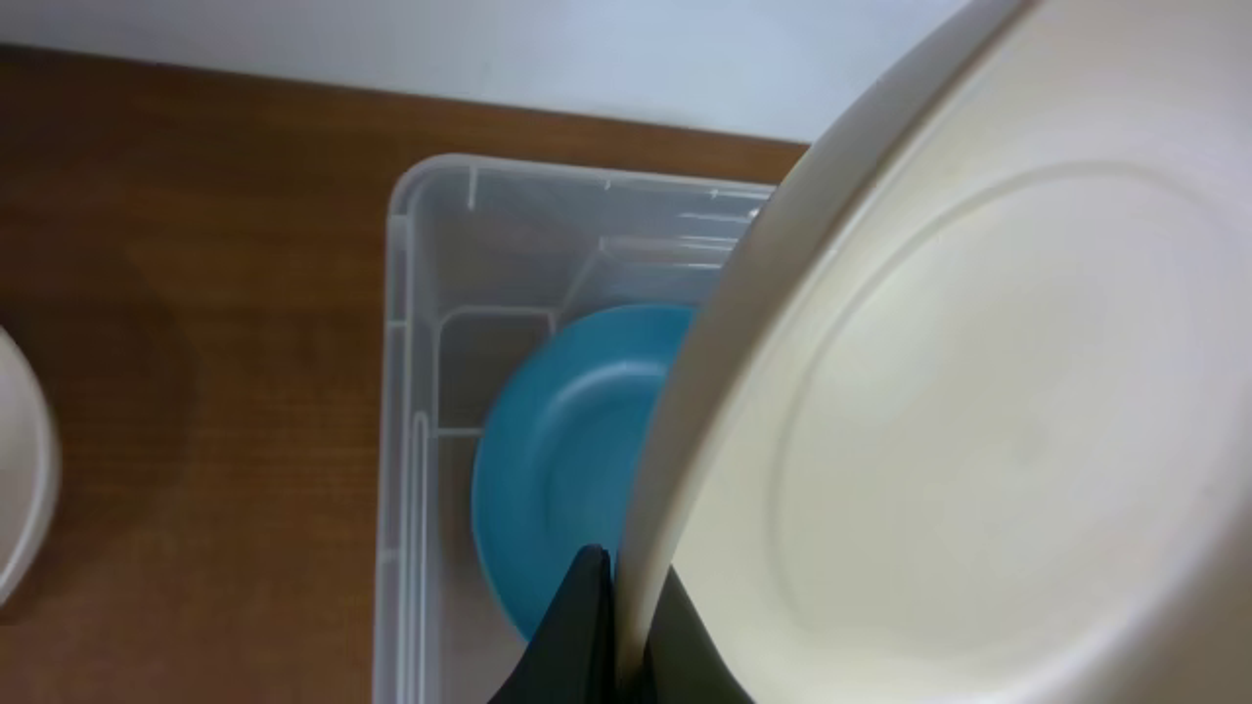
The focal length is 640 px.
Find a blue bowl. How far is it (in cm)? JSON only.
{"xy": [572, 411], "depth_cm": 34.9}
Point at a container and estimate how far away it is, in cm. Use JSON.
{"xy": [529, 243], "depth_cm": 30.9}
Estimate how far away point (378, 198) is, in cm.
39.0
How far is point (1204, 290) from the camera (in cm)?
13.2
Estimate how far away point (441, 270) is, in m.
0.327
